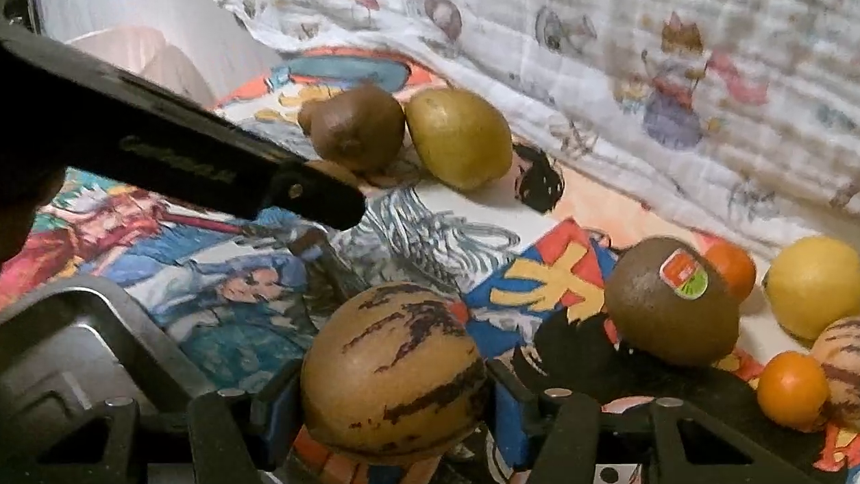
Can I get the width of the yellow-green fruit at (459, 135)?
5.4 cm
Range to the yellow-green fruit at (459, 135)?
28.0 cm
